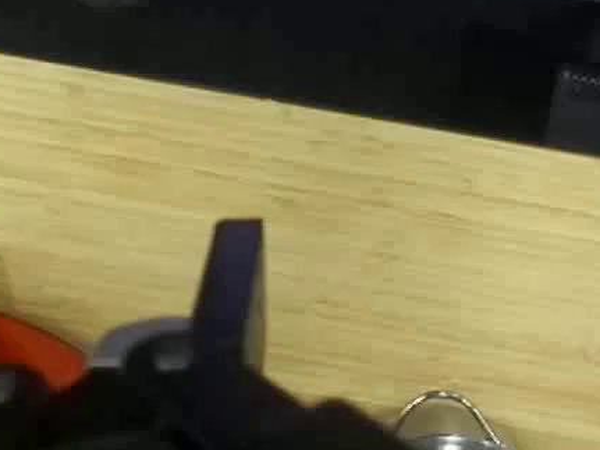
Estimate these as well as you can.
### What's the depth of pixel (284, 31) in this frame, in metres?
Approximately 1.431 m.

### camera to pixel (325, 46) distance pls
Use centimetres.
143.4 cm or so.

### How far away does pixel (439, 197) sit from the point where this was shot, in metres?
Depth: 0.537 m.

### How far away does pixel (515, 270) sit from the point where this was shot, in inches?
Depth: 21.5 in.

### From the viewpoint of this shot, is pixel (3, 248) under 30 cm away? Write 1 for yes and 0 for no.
0

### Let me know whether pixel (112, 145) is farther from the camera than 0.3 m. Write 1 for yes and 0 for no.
1

